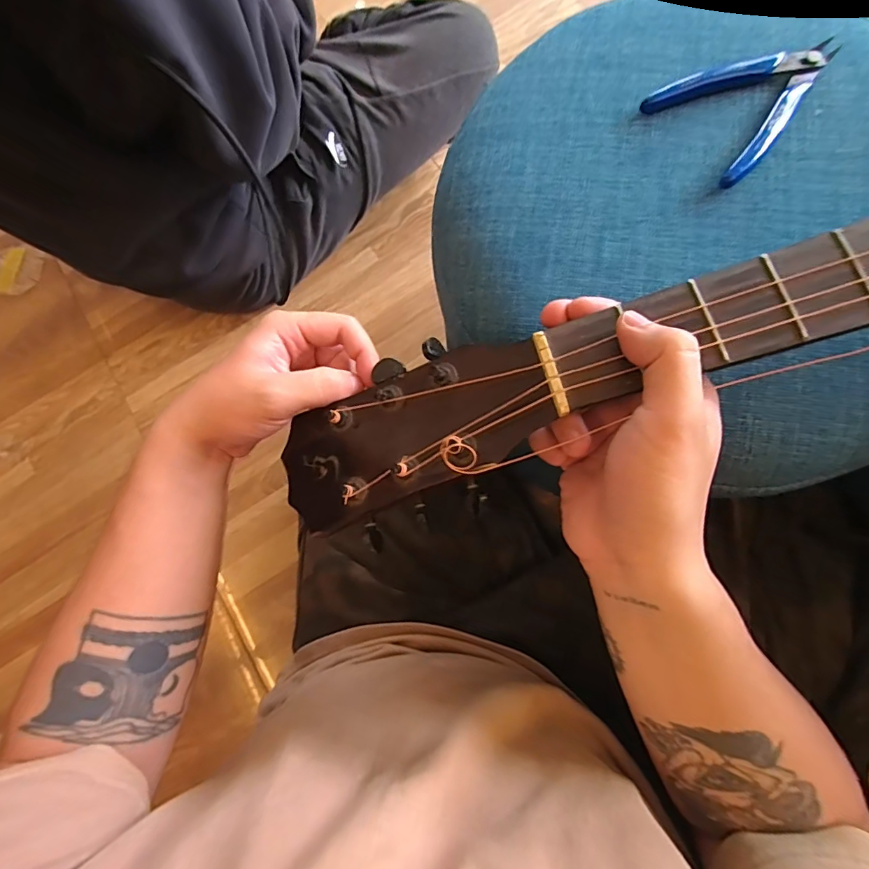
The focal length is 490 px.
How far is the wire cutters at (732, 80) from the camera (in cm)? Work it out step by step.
Edge pixels: (837, 52), (722, 176)
Physical size: about 10.4 cm
Size in pixels = sqrt((837 - 722)^2 + (176 - 52)^2) = 169 px
Depth = focal length * physical size / size in pixels = 490 * 10.4 / 169 = 30.2 cm
